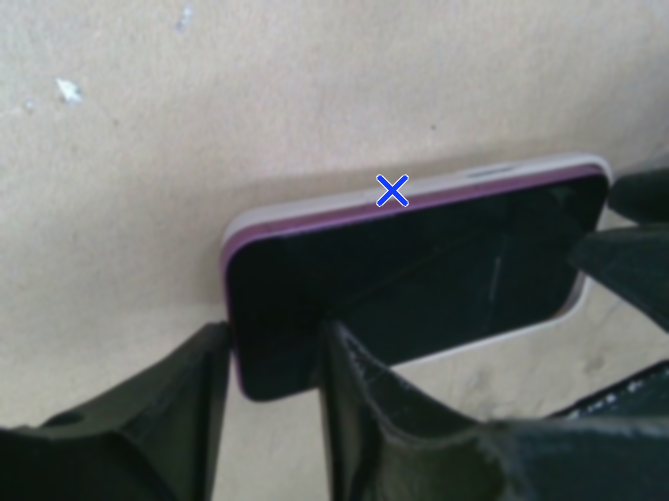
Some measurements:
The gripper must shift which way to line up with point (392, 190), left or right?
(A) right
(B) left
A
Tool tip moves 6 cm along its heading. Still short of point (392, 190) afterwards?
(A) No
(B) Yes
A
